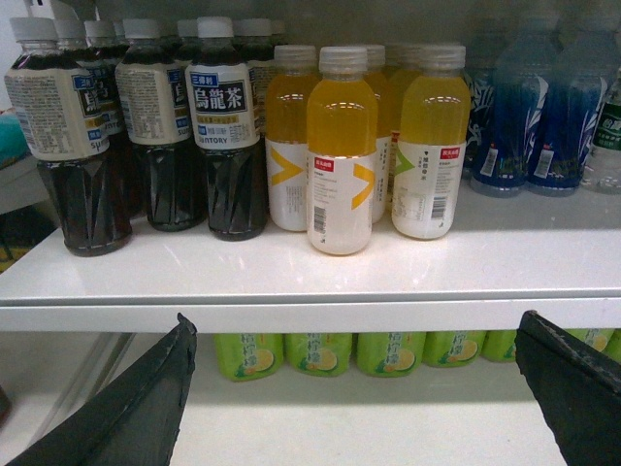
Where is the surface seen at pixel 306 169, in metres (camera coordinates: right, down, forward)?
(-0.010, -0.073, 0.382)

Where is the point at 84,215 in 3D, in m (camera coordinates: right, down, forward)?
(-0.218, -0.027, 0.362)

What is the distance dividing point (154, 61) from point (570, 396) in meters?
0.391

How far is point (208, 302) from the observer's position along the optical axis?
33.6 centimetres

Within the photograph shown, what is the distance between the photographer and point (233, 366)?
53.4cm

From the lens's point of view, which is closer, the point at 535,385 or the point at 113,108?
the point at 535,385

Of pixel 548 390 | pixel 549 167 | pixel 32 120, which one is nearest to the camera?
pixel 548 390

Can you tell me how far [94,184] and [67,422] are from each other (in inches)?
13.59

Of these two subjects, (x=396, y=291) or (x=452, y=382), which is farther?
(x=452, y=382)

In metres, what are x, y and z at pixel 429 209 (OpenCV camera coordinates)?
(0.113, -0.034, 0.385)

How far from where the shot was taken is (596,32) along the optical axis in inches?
17.85

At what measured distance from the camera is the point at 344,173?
333mm

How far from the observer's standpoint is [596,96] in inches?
18.15

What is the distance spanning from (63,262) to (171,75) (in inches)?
8.19

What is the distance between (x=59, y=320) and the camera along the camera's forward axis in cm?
33.2

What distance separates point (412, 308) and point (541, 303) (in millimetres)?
116

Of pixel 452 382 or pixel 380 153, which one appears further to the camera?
pixel 452 382

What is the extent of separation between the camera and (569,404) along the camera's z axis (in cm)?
8.0

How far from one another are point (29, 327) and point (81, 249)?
82mm

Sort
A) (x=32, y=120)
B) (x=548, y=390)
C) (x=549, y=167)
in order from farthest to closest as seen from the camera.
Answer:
(x=549, y=167) → (x=32, y=120) → (x=548, y=390)

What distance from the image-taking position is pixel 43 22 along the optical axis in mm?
309

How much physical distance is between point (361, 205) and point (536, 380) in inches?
10.66

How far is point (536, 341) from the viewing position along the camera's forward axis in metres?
0.089
